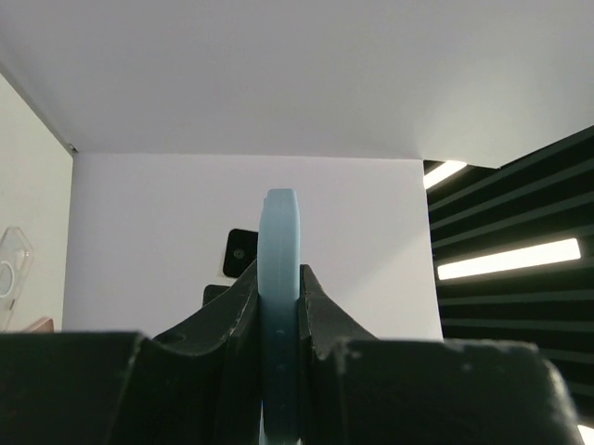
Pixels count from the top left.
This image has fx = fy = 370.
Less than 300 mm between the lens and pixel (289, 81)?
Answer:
No.
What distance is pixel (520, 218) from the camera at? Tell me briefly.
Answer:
The range from the camera to pixel (520, 218) is 2083 mm.
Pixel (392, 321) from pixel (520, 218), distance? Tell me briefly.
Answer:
Pixel (392, 321) and pixel (520, 218) sit about 1555 mm from each other.
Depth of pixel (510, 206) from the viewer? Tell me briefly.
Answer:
The range from the camera to pixel (510, 206) is 2171 mm.
